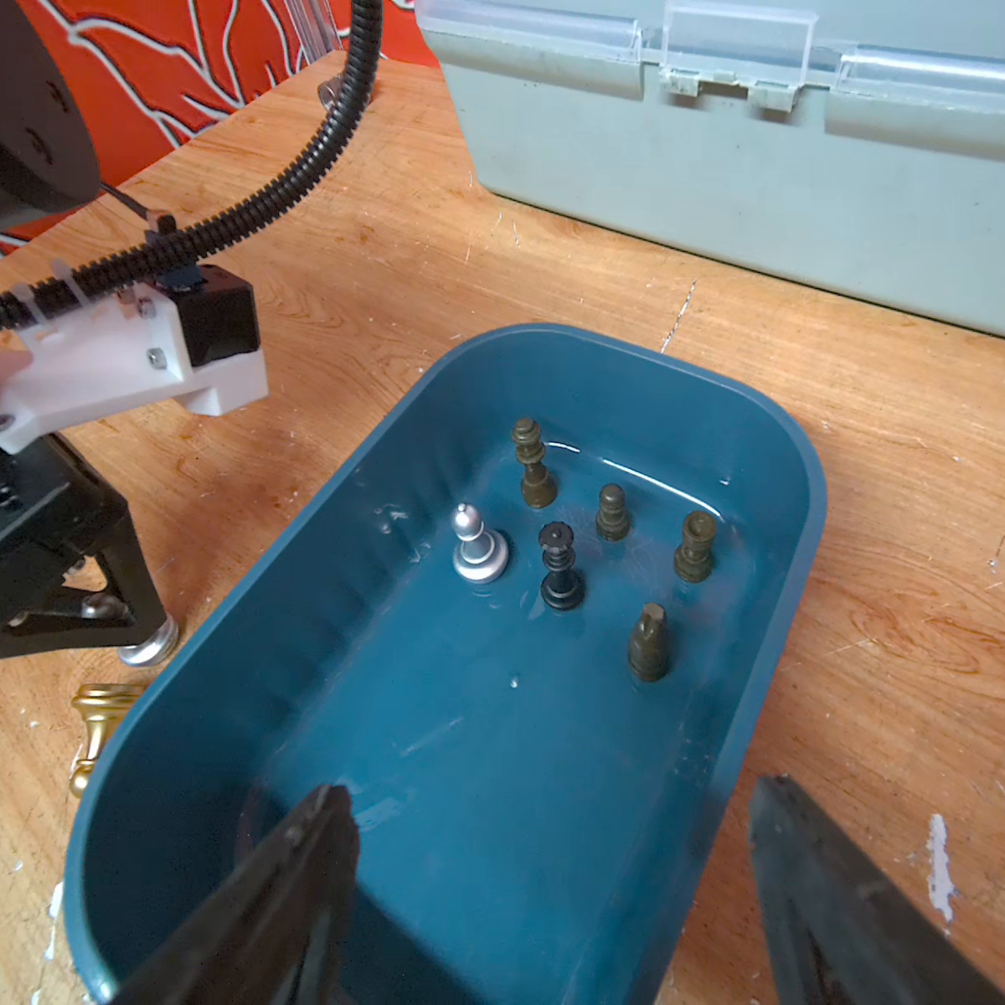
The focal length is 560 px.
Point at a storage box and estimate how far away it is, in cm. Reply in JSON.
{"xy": [461, 765], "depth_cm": 21.5}
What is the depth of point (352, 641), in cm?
24.3
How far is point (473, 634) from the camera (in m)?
0.244
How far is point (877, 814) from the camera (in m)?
0.193
